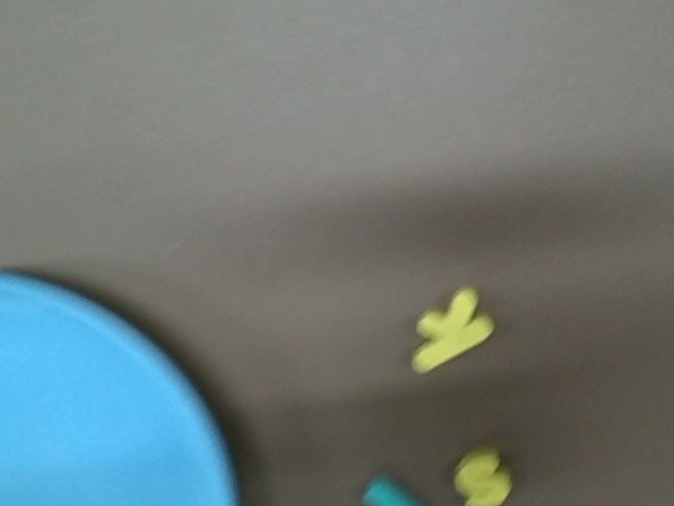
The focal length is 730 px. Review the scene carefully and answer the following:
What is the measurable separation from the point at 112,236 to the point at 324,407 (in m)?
0.11

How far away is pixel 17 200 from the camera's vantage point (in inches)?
12.16

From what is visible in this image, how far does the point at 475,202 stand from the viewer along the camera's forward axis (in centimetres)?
28.7

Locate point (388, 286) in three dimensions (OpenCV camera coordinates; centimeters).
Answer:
(2.1, 1.4, 29.8)

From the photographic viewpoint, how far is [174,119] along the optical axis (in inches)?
11.61

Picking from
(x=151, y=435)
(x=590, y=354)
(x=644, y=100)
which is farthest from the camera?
(x=151, y=435)

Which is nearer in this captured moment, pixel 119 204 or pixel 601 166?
pixel 601 166

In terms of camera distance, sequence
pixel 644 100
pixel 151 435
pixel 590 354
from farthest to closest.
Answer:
1. pixel 151 435
2. pixel 590 354
3. pixel 644 100

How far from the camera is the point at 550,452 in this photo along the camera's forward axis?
30.4 centimetres

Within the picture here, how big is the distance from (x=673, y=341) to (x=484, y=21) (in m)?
0.15

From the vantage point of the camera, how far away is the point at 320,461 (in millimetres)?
317

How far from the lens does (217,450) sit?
29.1 cm

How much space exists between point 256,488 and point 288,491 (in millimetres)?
15

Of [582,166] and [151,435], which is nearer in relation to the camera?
[582,166]

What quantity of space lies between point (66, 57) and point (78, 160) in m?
0.04

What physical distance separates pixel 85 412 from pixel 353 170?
15.5cm

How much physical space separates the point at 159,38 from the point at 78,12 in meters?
0.03

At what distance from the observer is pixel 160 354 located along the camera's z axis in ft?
1.03

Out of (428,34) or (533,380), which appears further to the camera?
(533,380)

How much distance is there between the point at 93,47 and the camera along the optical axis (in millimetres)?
293

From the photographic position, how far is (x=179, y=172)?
0.980 ft

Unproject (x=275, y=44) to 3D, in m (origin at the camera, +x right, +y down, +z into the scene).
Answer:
(-0.022, -0.077, 0.285)

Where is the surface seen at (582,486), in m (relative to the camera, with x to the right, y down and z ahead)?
(0.108, 0.103, 0.305)
